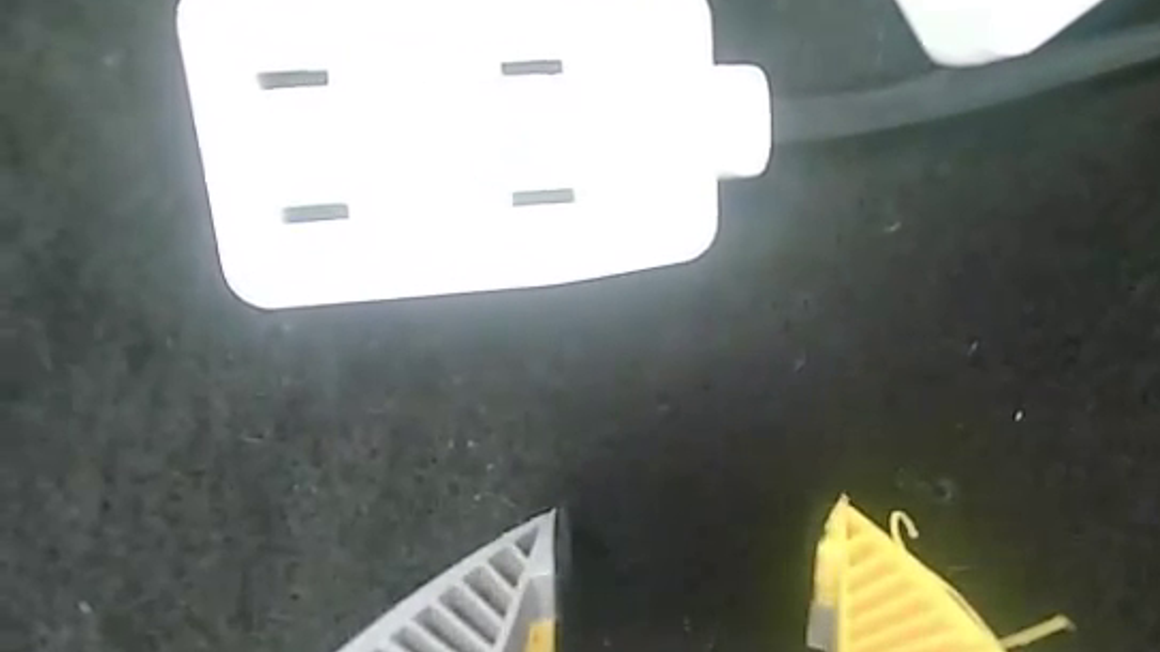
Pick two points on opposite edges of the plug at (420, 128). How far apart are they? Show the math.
True span ≈ 5.5 cm
Endpoints: (200, 146), (771, 100)
Span in the image = √((771 − 200)² + (146 − 100)²) = 573 px
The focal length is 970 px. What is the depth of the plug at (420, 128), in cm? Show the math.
Depth = focal length × true span ÷ span in the image = 970 × 5.5 ÷ 573 = 9.3 cm
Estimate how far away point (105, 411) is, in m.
0.115
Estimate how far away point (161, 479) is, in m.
0.118
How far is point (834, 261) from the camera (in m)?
0.117
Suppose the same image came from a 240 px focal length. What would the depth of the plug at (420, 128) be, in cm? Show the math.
Depth = focal length × true span ÷ span in the image = 240 × 5.5 ÷ 573 = 2.3 cm
